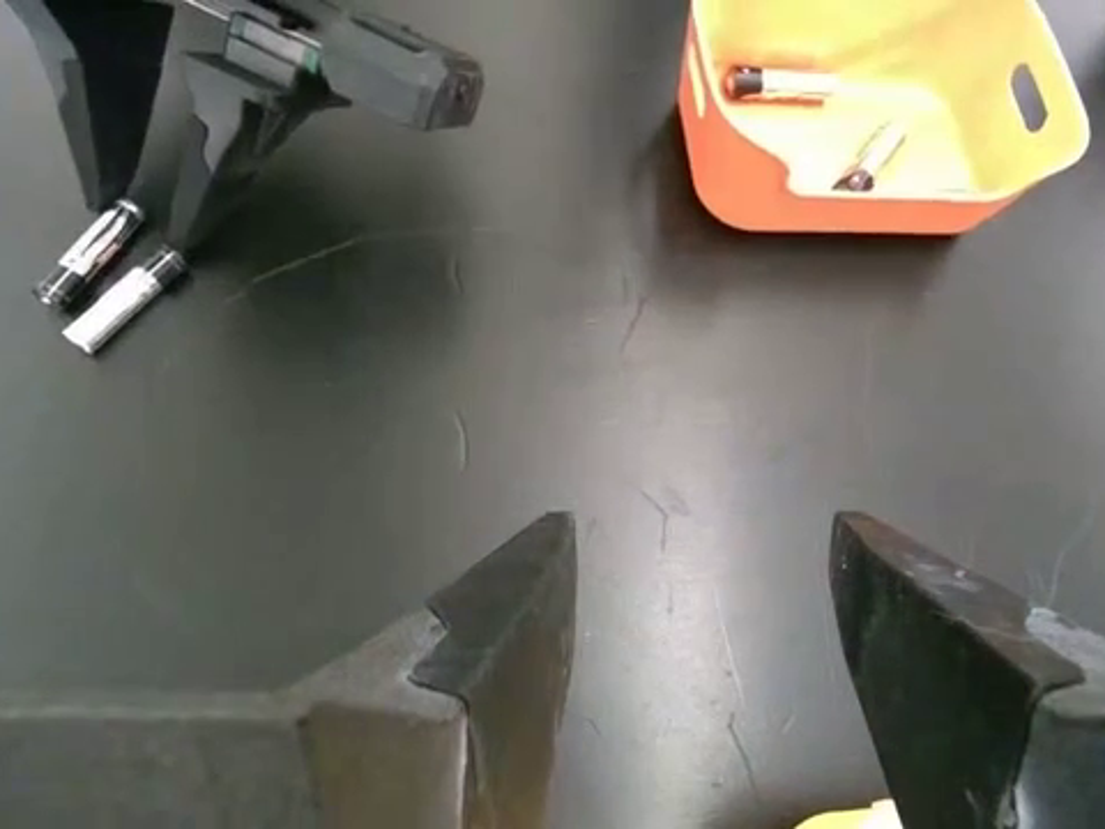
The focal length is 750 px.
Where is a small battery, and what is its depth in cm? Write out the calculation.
Pixel: (100, 242)
Edges: (46, 302), (134, 205)
Apparent size = √((134 − 46)² + (302 − 205)²) = 131 px
Physical size ≈ 4.4 cm
Distance = focal length × physical size ÷ apparent size = 750 × 4.4 ÷ 131 = 25.2 cm
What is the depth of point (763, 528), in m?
0.272
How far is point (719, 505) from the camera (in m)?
0.272
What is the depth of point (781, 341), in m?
0.300
